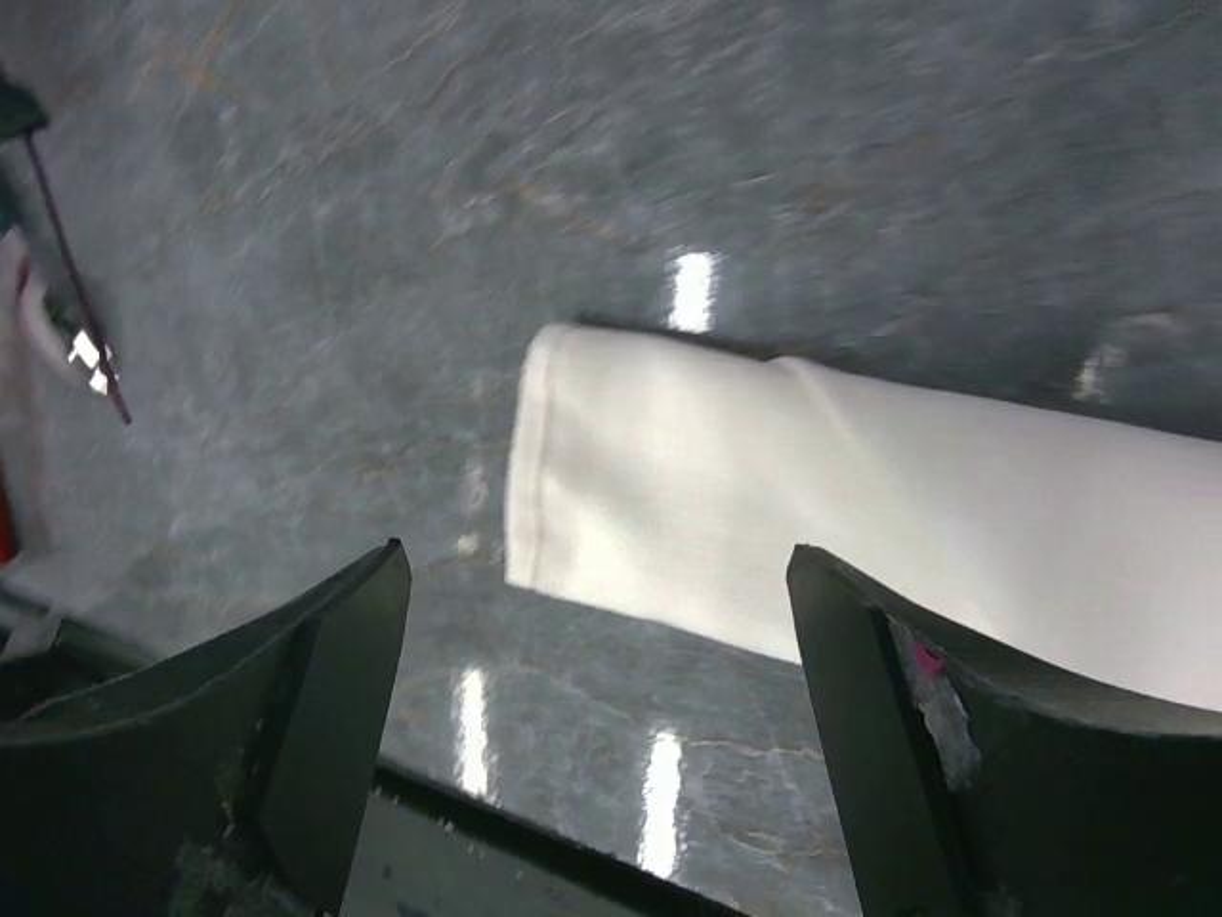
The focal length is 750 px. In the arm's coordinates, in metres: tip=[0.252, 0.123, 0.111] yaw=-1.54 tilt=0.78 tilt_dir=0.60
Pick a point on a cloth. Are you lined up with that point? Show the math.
Cloth: pixel (673, 467)
Going straight down, the gripper lands at: (731, 475)
Gap right in the image ~ -0.018 m
Gap up in the image ~ 0.002 m
Image right, in the arm's axes = (cos(yaw), sin(yaw)) = (cos(-1.54), sin(-1.54)) = (0.031, -1.000)
Image up, in the arm's axes = (-sin(yaw), cos(yaw)) = (1.000, 0.031)
Move = gap right * image right + gap up * image up = -0.018 * (0.031, -1.000) + 0.002 * (1.000, 0.031) = (0.001, 0.018) m
Target = tip + move = (0.252, 0.123) + (0.001, 0.018) = (0.253, 0.141) m
Length of the move = sqrt(0.001**2 + 0.018**2) = 0.018 m
Lined up (within 0.02 m)? 0.018 < 0.02, so yes
